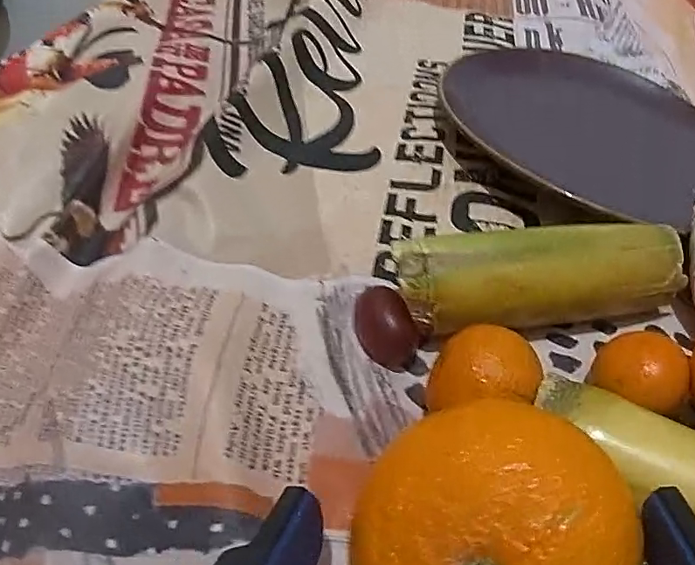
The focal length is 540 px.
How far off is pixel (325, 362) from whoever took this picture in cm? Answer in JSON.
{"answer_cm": 18.0}
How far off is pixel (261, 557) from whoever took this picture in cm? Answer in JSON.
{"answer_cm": 8.2}
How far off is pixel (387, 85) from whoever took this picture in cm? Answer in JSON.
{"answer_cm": 31.7}
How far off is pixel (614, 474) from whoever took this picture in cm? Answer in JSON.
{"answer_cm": 9.0}
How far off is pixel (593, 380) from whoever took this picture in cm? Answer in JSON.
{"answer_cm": 15.9}
